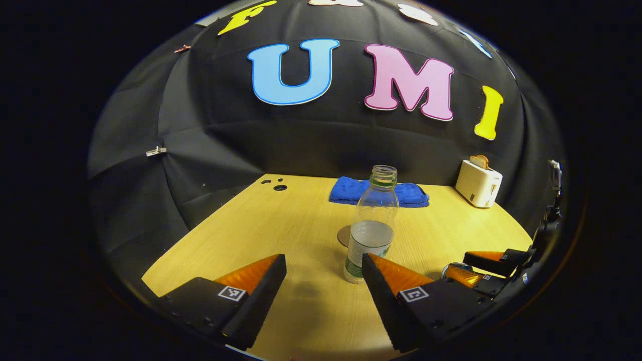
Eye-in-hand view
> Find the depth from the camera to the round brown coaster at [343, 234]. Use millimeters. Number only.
339
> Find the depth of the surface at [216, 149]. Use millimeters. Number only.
547
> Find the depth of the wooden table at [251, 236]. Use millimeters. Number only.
325
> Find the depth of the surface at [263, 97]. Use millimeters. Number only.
438
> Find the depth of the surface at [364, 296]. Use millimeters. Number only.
188
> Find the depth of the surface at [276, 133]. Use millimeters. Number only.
523
